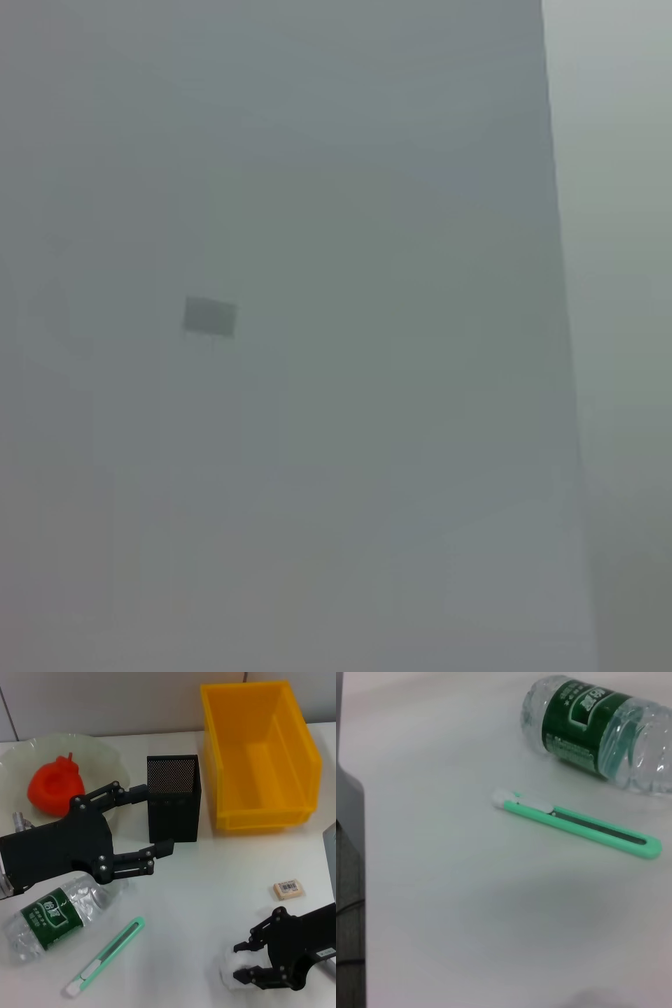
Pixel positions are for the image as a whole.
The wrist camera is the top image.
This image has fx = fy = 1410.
How far away does point (535, 578) sit from the point where this was shot in inches? Format: JSON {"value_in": 31.8}
Checking: how far is point (79, 166) from my camera right now in inches? Format: JSON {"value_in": 32.6}
dist point (205, 282) to point (485, 231) in inches? Format: JSON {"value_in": 6.4}
What is the depth value of the grey wall @ (198, 257) in inches? Format: JSON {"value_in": 32.3}
Let me know the depth of point (205, 282). Measure in inches. Format: JSON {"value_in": 32.4}
How far does the camera sit from point (1, 312) in inches? Format: JSON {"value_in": 33.1}
